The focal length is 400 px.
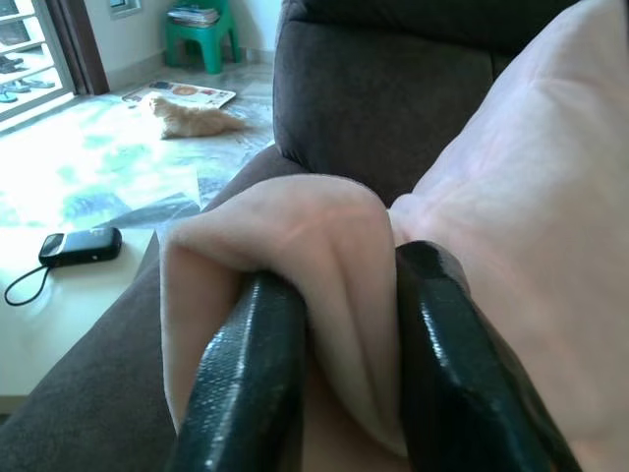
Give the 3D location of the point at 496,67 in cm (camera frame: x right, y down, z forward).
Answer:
(20.8, -19.1, 45.5)

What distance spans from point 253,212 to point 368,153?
43.3 centimetres

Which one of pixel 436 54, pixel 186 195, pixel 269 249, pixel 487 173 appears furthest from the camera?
pixel 186 195

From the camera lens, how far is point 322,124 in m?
0.50

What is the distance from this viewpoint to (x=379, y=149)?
48.6 cm

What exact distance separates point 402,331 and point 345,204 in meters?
0.03

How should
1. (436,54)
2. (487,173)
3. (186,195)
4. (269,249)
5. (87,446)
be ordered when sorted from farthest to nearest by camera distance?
(186,195) → (436,54) → (87,446) → (487,173) → (269,249)

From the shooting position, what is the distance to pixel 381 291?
0.07 m

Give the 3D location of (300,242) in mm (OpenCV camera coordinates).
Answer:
(-3, 2, 67)

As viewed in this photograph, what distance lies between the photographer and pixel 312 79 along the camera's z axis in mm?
494

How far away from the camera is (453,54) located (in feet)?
1.51

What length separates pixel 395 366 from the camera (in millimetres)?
71

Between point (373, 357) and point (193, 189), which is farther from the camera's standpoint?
point (193, 189)

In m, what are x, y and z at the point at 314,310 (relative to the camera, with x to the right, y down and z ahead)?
(-0.001, 0.013, 0.066)

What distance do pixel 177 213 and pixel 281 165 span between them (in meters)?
0.91

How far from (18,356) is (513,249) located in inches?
25.47

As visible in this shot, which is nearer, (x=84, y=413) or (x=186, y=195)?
(x=84, y=413)

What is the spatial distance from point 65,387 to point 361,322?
29.1 centimetres

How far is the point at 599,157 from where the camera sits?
0.615 feet

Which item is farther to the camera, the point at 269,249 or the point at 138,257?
the point at 138,257

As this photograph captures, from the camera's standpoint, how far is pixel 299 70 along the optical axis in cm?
50.3

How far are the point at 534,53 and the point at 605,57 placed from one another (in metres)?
0.04

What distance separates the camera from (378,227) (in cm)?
7.5
